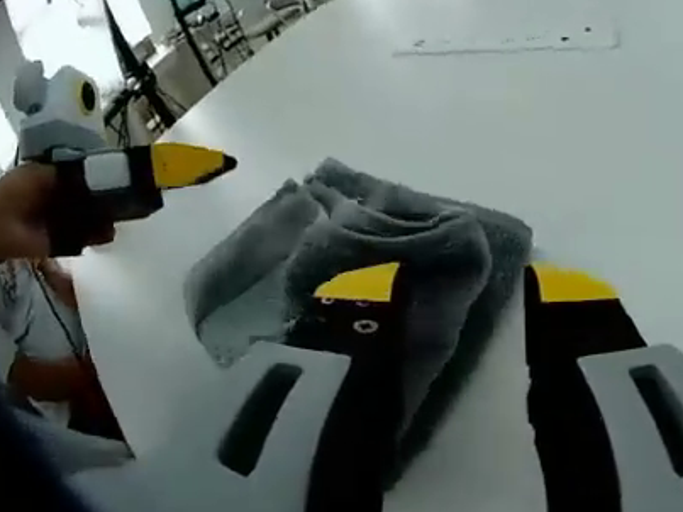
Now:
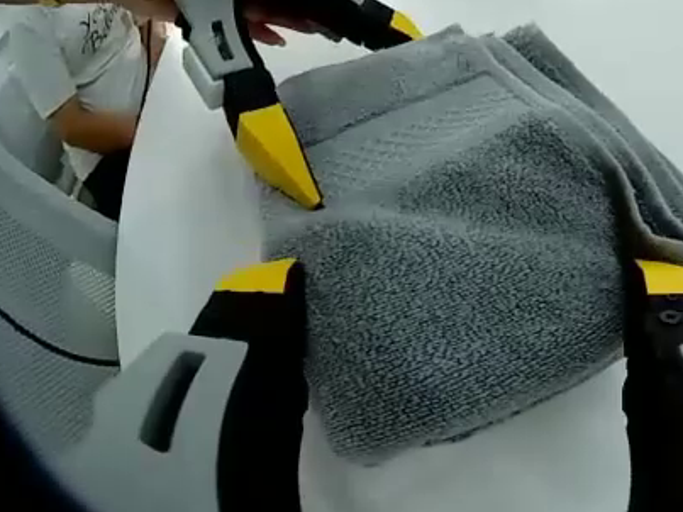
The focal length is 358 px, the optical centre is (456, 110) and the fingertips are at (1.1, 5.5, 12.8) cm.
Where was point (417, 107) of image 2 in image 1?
[288, 262]
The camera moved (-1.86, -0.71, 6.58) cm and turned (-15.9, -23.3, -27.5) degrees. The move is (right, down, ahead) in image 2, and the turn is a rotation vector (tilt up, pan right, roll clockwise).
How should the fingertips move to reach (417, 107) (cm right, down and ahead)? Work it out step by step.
In image 1: (288, 262)
Lens distortion: too large to triangulate
Depth ≈ 18.2 cm
Right of the camera = (x − centre x) × depth ÷ focal length = (417 − 456) × 18.2 ÷ 358 = -2.0 cm
Down from the camera = (y − centre y) × depth ÷ focal length = (107 − 110) × 18.2 ÷ 358 = -0.2 cm
From the fingertips = (right, down, depth) − fingertips = (-2.0, -0.2, 18.2) − (1.1, 5.5, 12.8) = (-3.1, -5.7, 5.4) cm
If I closed now, would that point be between the fingertips? no
